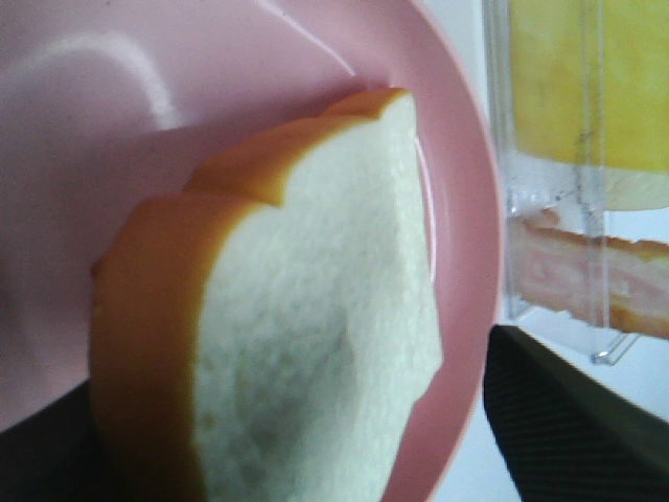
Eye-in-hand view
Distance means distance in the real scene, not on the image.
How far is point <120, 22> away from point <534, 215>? 198 mm
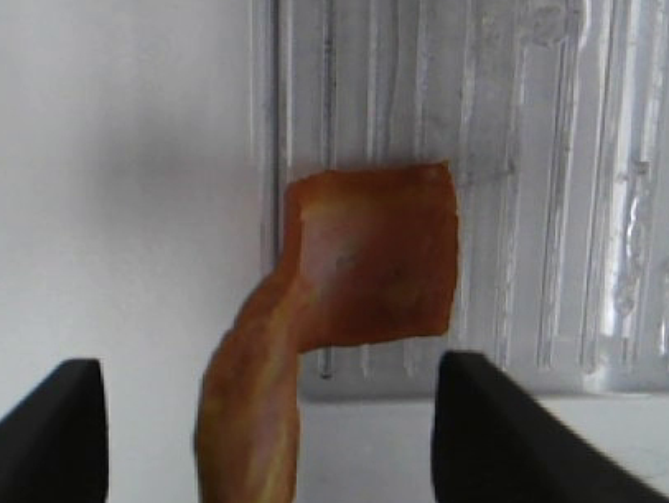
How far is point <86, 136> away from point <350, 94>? 61 mm
